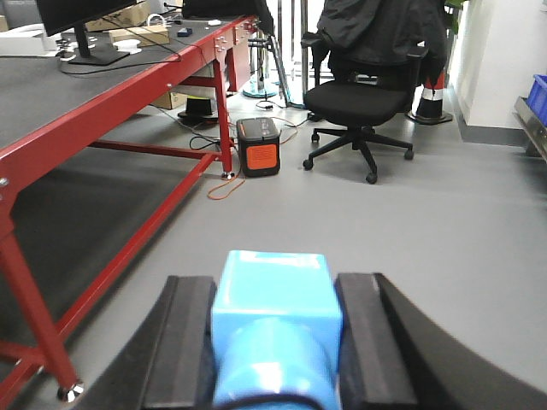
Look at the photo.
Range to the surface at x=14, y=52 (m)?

1.742 metres

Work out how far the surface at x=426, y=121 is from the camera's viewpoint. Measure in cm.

295.8 centimetres

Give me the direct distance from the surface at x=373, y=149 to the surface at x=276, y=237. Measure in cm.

107.7 centimetres

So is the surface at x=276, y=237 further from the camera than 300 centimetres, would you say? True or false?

False

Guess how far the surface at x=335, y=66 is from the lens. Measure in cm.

255.2 centimetres

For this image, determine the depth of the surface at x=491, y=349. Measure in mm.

1381 millimetres

